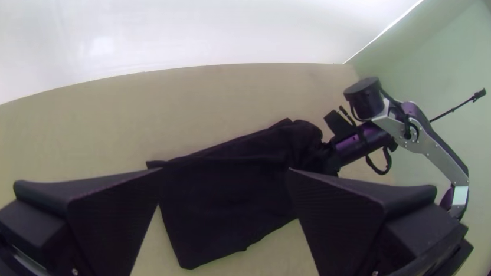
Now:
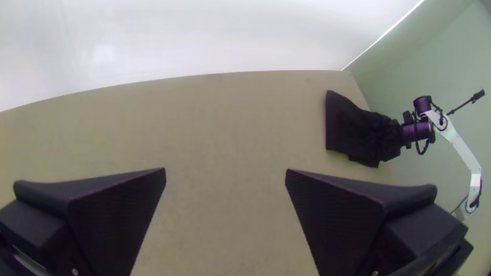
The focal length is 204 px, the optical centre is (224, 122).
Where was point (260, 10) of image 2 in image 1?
[261, 1]
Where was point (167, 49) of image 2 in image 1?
[164, 41]
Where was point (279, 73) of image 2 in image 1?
[279, 66]
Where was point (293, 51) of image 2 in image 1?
[293, 43]
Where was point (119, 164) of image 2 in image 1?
[113, 161]
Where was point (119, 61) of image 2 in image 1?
[114, 53]
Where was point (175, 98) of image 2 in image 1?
[171, 91]
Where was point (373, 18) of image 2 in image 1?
[375, 12]
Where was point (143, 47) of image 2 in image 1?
[138, 39]
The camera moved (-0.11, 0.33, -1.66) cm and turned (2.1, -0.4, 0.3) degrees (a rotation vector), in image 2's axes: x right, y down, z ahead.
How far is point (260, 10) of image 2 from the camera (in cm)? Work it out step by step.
Same point in image 1: (261, 1)
Lens distortion: too large to triangulate
Depth ≈ 45.3 cm
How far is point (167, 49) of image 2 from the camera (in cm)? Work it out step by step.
Same point in image 1: (164, 41)
Lens distortion: too large to triangulate
Depth ≈ 48.4 cm
